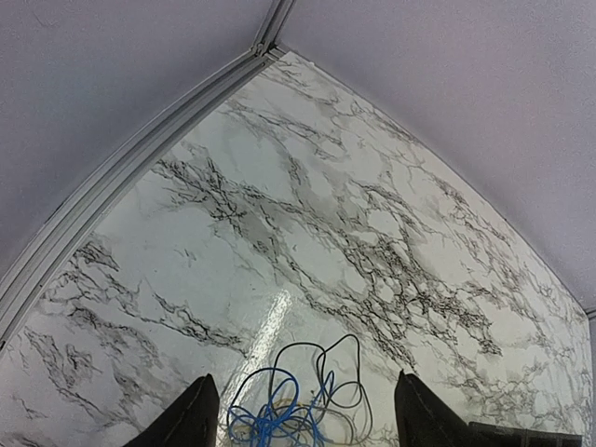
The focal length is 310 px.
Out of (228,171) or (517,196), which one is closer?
(228,171)

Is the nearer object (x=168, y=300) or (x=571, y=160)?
(x=168, y=300)

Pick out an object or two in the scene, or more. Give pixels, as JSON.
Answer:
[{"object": "blue cable", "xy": [272, 418]}]

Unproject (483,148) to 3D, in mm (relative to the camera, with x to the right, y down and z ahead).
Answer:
(354, -159, 537)

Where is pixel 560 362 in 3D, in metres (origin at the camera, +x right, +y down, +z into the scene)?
(0.559, 0.291, 0.486)

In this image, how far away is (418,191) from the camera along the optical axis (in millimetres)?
474

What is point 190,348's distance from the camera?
237 mm

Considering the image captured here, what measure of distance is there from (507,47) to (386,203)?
349 mm

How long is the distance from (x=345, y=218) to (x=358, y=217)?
19 mm

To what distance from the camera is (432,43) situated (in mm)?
438

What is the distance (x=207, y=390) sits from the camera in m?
0.084

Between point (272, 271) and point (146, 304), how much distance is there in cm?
12.3

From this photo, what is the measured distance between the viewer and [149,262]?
0.831 ft

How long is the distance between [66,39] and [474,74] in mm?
567

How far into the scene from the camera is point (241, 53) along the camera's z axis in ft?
1.655

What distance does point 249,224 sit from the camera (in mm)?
315

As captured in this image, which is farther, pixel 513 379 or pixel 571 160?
pixel 571 160

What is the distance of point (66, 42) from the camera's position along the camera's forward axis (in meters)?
0.158
